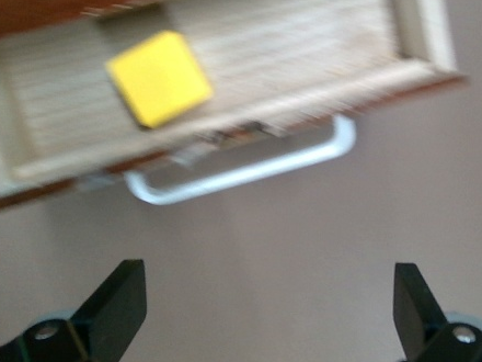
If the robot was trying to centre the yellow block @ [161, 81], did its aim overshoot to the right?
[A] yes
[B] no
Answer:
A
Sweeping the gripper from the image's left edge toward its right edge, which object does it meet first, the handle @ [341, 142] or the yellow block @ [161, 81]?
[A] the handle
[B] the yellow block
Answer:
B
